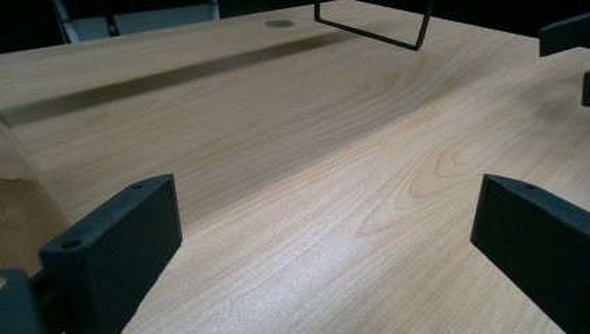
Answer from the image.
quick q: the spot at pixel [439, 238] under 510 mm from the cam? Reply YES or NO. YES
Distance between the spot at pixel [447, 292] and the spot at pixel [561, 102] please 368 mm
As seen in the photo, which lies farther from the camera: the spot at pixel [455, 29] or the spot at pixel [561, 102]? The spot at pixel [455, 29] is deeper.
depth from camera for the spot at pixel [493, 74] Depth: 466 mm.
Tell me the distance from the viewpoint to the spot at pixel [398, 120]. About 340 mm from the camera.
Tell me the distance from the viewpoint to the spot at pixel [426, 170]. Somewhere near 269 mm.
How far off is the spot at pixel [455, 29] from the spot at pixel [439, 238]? About 650 mm apart.
